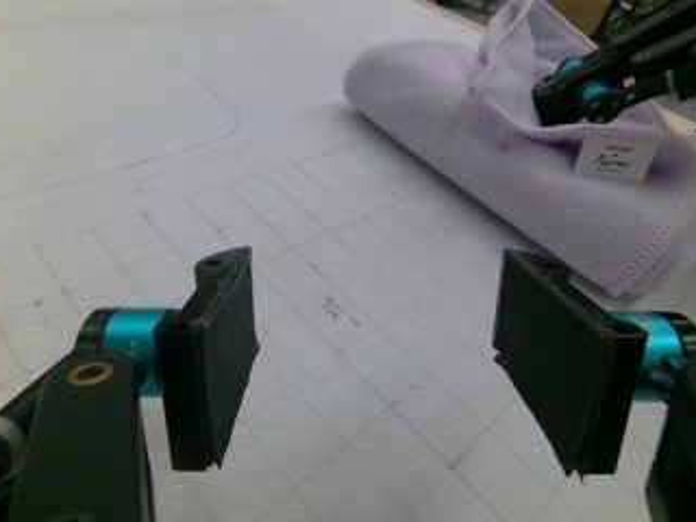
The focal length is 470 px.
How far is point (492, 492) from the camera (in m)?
0.132
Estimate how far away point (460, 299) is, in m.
0.186
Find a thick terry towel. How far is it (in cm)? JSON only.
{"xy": [444, 92], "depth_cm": 23.7}
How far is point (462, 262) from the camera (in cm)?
20.4
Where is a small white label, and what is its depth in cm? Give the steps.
Position in the image: (616, 159)
Edge pixels: (614, 177), (618, 142)
Apparent span = sqrt((618 - 614)**2 + (177 - 142)**2) = 35 px
Actual span ~ 1.4 cm
Distance from the camera = focal length * actual span / apparent span = 470 * 1.4 / 35 = 18.8 cm
